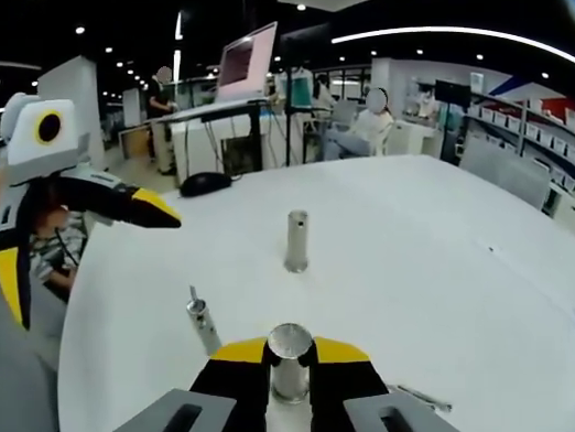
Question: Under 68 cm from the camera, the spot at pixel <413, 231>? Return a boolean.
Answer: true

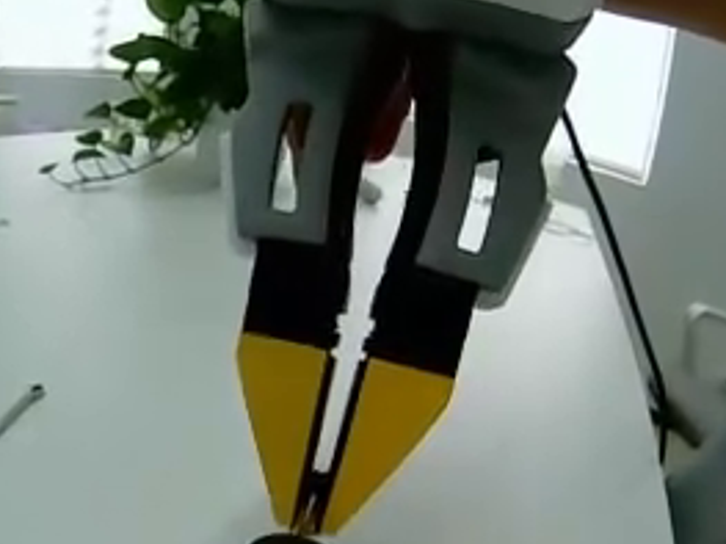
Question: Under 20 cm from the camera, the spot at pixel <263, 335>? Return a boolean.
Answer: true

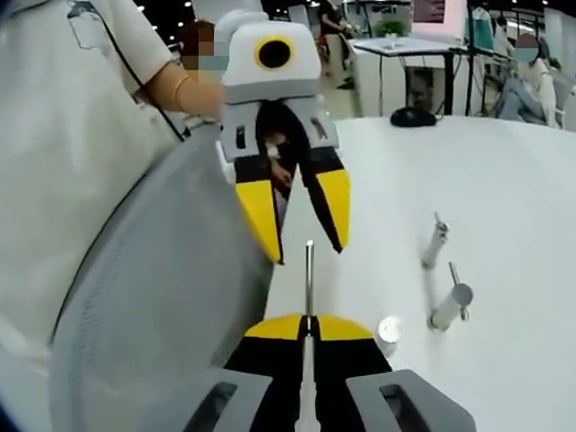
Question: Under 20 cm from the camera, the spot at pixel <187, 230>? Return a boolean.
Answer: false

